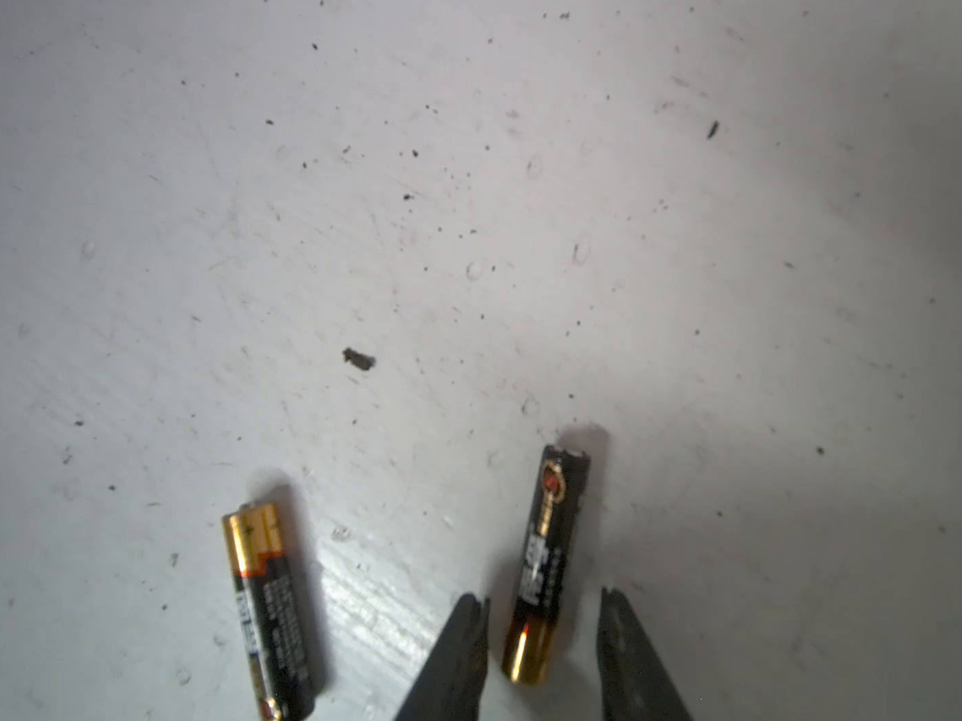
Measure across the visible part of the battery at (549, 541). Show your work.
True span ≈ 4.4 cm
Edge pixels: (520, 683), (568, 451)
Apparent span = √((568 - 520)² + (683 - 451)²) = 237 px
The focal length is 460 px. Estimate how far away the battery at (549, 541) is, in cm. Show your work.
Depth = focal length × true span / apparent span = 460 × 4.4 / 237 = 8.5 cm
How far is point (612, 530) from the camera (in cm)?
9.9
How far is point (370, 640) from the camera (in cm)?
10.2
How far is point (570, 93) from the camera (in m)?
0.11
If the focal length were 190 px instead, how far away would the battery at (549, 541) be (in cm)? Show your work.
Depth = focal length × true span / apparent span = 190 × 4.4 / 237 = 3.5 cm
